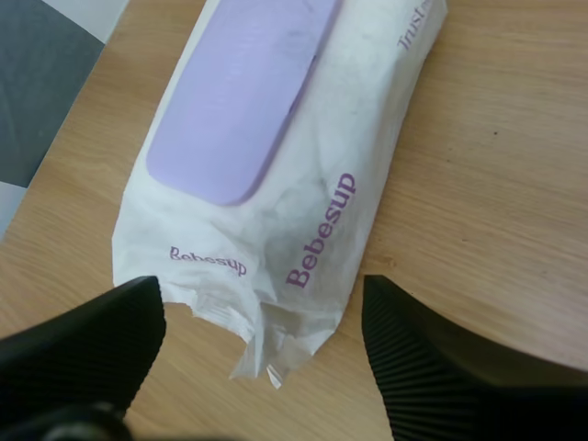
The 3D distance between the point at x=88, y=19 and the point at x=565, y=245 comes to 466 millimeters.
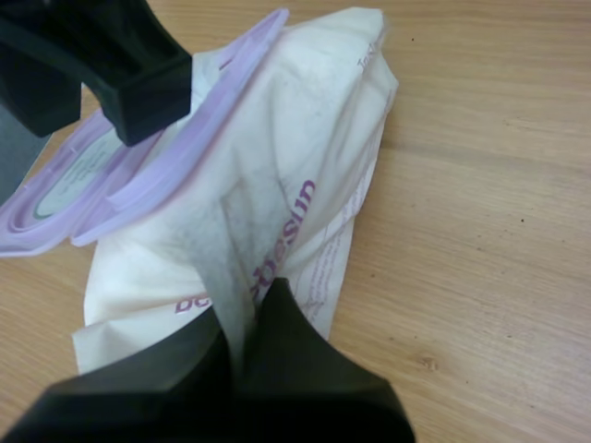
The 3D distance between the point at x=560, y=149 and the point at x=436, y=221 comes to 66 millimeters.
